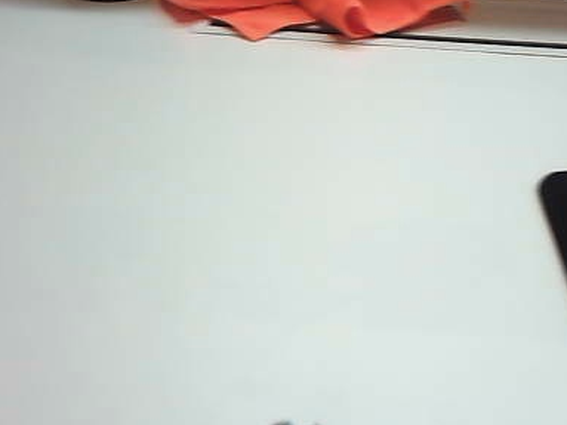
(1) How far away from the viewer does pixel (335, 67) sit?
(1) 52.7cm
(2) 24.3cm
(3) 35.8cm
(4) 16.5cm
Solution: 1
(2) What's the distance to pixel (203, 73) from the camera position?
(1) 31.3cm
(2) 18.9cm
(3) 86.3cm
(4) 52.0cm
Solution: 4
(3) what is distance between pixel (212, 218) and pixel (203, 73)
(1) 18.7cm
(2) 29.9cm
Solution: 1
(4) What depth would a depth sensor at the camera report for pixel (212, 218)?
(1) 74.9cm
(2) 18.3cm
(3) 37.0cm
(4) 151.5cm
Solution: 3
